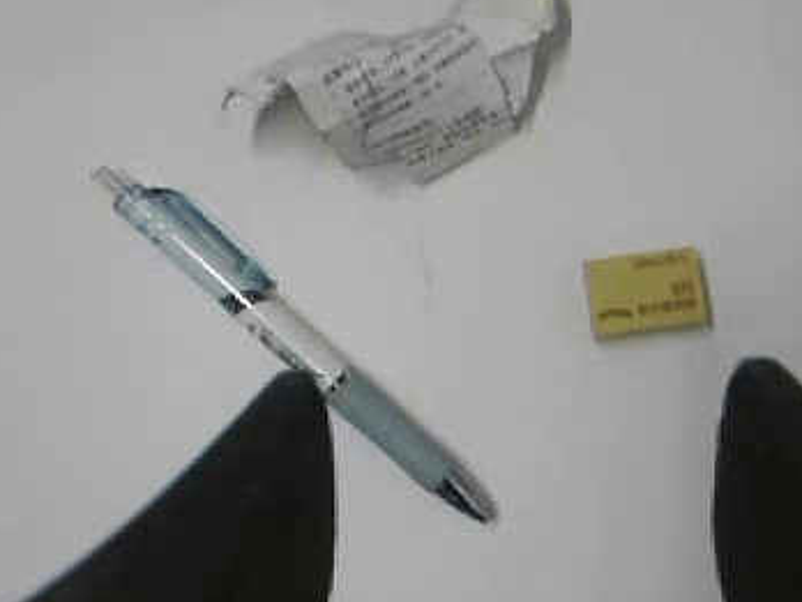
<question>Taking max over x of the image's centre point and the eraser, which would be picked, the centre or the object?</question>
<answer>the object</answer>
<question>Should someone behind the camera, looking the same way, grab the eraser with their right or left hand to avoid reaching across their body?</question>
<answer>right</answer>
